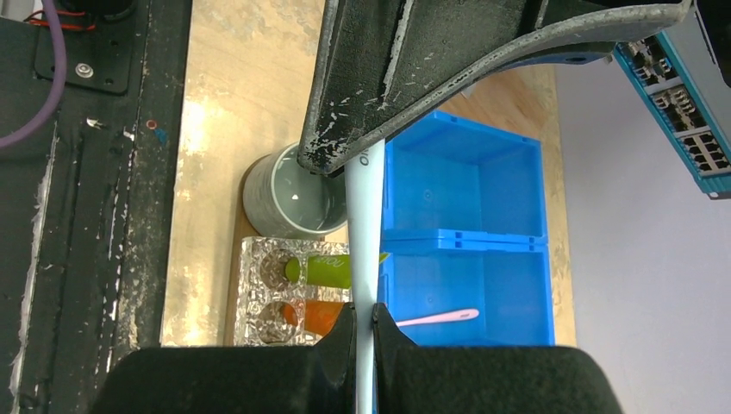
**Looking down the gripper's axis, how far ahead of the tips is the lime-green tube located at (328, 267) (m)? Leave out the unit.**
0.122

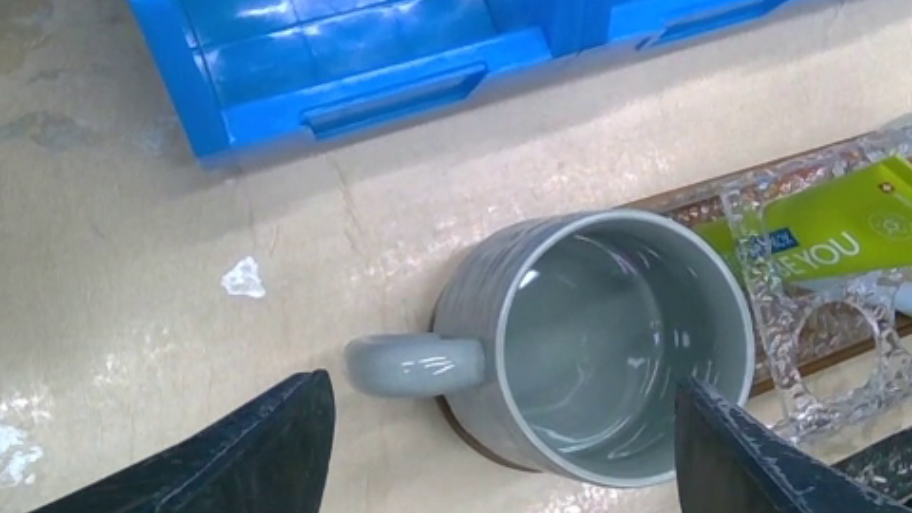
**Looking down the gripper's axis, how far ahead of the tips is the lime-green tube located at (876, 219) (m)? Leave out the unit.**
0.092

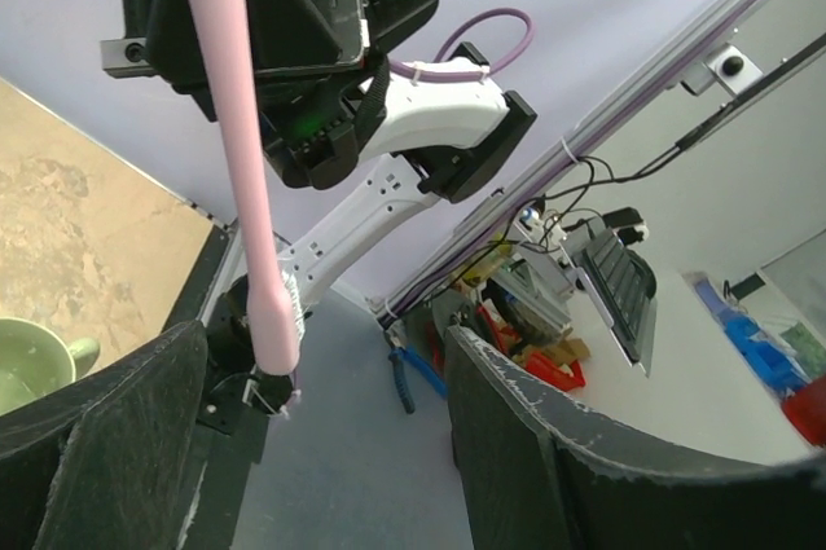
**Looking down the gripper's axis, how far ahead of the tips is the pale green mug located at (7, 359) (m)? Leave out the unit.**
0.150

